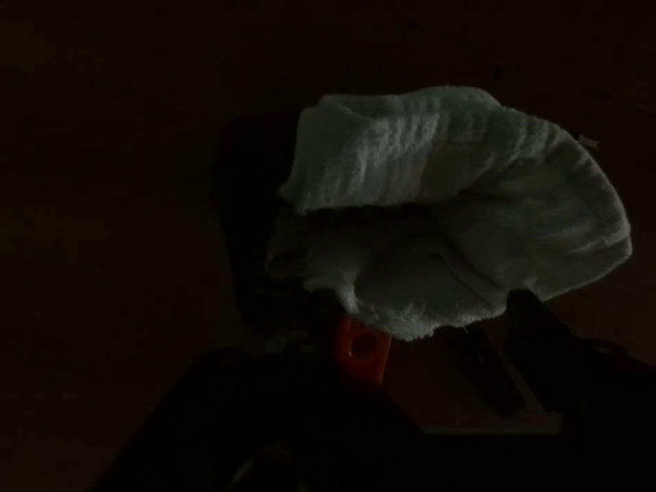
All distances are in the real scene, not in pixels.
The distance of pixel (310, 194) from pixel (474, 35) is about 206 millimetres.
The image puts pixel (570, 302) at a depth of 425 millimetres.
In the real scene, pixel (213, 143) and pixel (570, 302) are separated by 319 millimetres, point to point.
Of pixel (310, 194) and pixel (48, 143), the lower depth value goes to pixel (310, 194).
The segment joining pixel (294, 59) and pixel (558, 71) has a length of 182 millimetres.
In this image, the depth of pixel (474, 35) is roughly 329 millimetres.
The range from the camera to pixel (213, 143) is 336 millimetres.
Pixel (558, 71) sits 345 millimetres from the camera.
